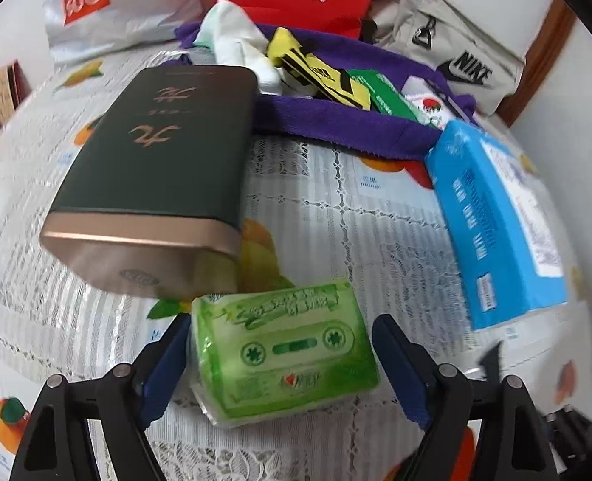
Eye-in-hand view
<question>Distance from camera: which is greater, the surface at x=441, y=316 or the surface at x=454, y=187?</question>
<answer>the surface at x=454, y=187</answer>
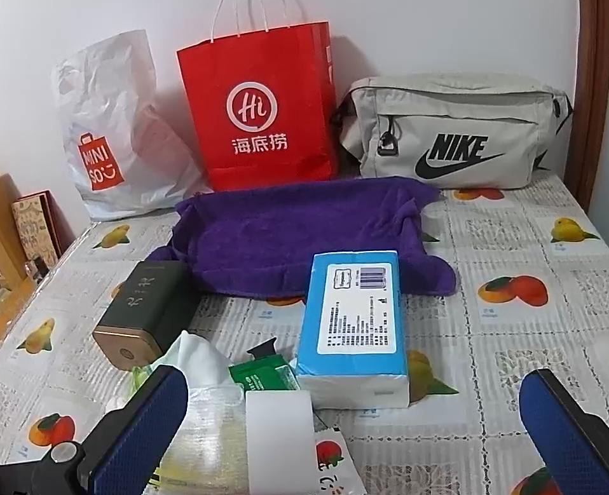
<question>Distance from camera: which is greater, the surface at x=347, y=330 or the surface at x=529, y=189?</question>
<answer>the surface at x=529, y=189</answer>
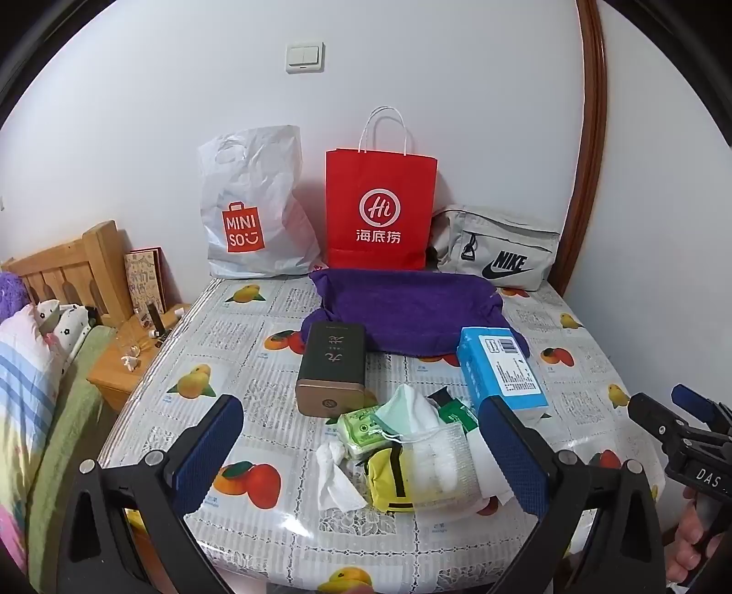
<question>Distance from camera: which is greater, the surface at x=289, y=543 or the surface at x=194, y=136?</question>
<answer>the surface at x=194, y=136</answer>
